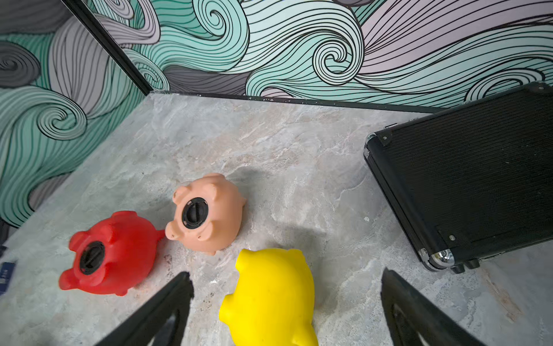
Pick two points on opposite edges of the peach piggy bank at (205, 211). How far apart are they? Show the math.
Physical size ≈ 10.3 cm
Edges: (176, 204), (241, 220)
Size in pixels = sqrt((241 - 176)^2 + (220 - 204)^2) = 67 px
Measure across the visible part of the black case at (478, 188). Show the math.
Physical size ≈ 21.8 cm
Edges: (454, 108), (499, 254)
Size in pixels = sqrt((499 - 454)^2 + (254 - 108)^2) = 153 px
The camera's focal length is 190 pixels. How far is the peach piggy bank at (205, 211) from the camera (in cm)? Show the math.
Distance = focal length * physical size / size in pixels = 190 * 10.3 / 67 = 29.2 cm
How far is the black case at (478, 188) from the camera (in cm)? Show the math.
Distance = focal length * physical size / size in pixels = 190 * 21.8 / 153 = 27.1 cm
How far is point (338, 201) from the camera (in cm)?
35.7
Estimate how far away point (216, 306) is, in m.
0.30
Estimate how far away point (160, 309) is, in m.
0.07
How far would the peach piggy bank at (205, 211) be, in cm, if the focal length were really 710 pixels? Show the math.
Distance = focal length * physical size / size in pixels = 710 * 10.3 / 67 = 109.1 cm
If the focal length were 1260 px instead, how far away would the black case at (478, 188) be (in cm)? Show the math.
Distance = focal length * physical size / size in pixels = 1260 * 21.8 / 153 = 179.5 cm
